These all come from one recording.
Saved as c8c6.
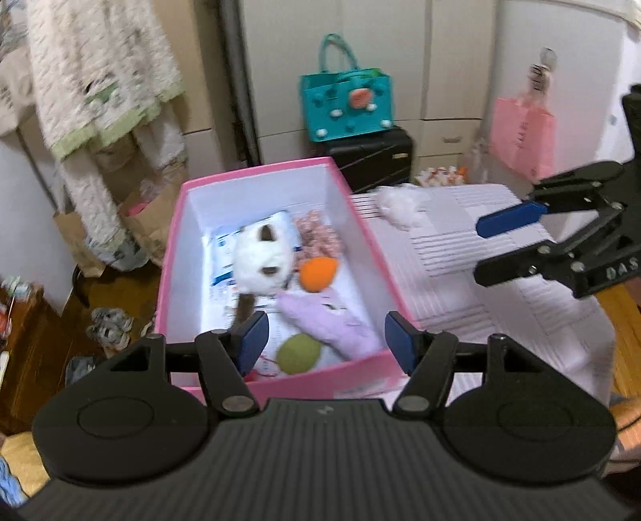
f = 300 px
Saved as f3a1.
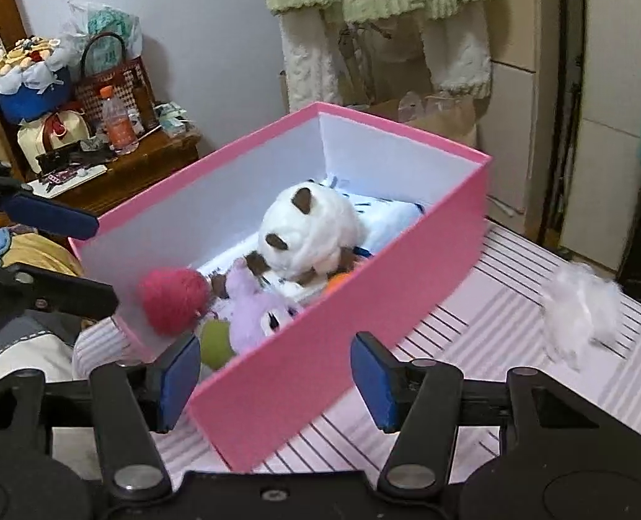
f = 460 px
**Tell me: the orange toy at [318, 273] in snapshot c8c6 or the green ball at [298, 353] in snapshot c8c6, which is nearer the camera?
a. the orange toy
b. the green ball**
b

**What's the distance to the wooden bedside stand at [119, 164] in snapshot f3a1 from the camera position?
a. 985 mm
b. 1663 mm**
a

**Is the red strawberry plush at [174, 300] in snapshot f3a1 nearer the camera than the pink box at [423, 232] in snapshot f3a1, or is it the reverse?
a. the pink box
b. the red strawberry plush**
a

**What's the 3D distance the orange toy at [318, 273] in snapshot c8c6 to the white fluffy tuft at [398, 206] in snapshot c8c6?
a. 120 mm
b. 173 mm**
b

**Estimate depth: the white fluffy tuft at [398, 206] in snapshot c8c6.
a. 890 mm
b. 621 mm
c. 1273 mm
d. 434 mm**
d

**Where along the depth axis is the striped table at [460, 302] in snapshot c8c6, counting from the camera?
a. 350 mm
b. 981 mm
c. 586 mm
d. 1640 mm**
a

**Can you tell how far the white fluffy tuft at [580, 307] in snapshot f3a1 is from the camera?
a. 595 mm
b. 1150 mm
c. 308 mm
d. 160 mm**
c

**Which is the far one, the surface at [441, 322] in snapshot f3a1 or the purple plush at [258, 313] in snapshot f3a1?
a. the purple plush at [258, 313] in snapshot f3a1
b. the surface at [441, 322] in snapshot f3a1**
b

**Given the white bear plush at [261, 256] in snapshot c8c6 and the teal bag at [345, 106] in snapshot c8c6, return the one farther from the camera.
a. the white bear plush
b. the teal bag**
b

